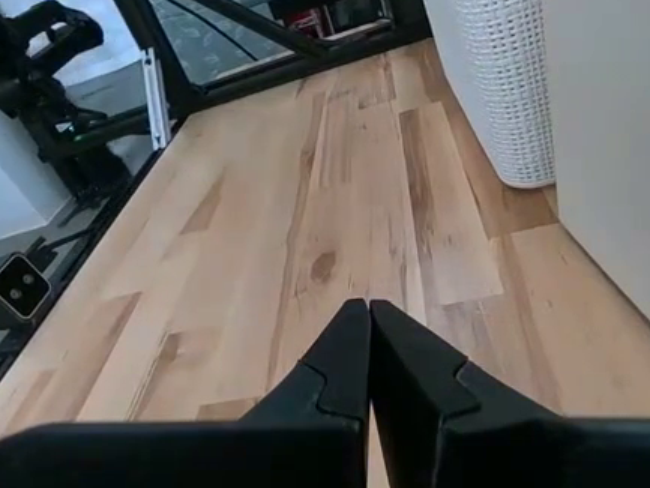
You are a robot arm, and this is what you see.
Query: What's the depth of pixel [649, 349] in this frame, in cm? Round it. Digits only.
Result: 21
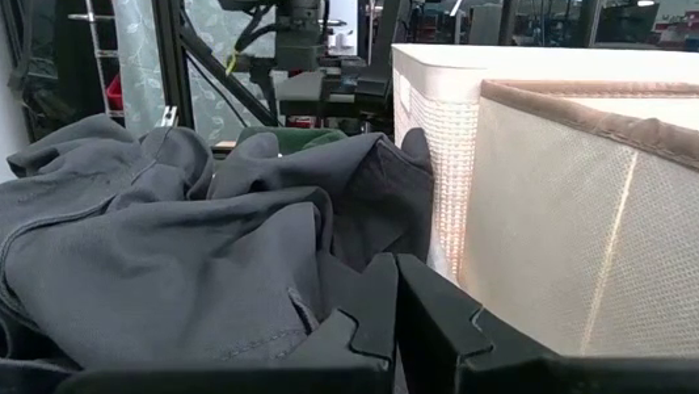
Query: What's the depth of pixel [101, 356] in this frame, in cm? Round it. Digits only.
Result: 19
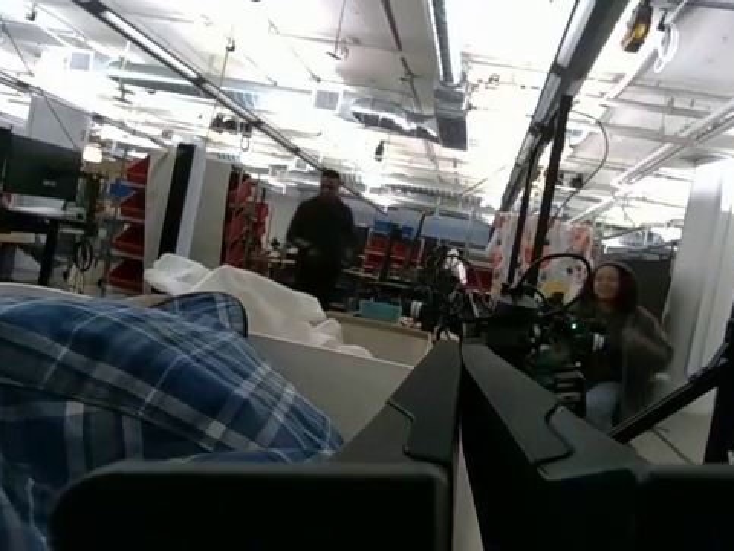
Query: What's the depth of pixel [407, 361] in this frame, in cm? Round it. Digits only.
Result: 64
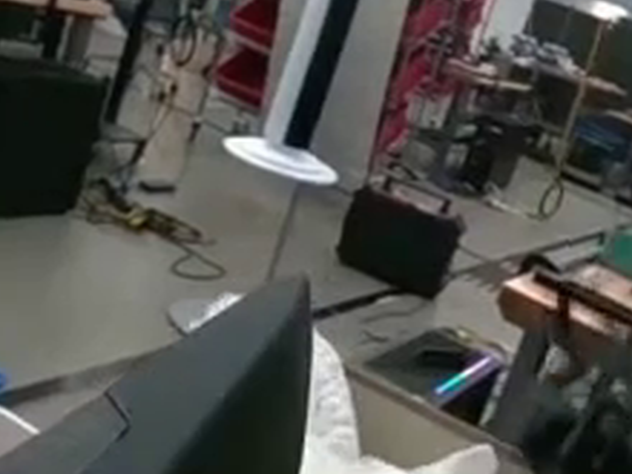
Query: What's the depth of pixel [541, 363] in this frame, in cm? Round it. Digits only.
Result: 185
